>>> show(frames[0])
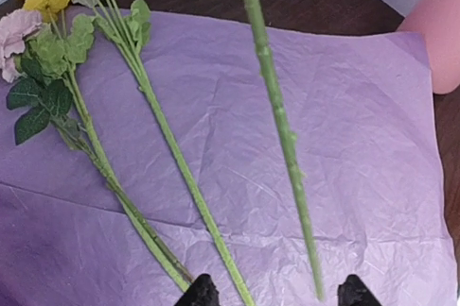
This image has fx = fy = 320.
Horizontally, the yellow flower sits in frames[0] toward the left.
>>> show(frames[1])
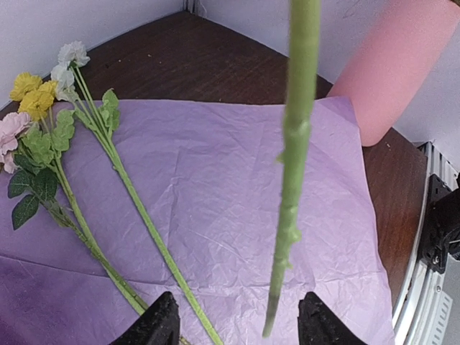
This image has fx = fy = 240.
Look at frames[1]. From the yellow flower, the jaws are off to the right as seen in the photo.
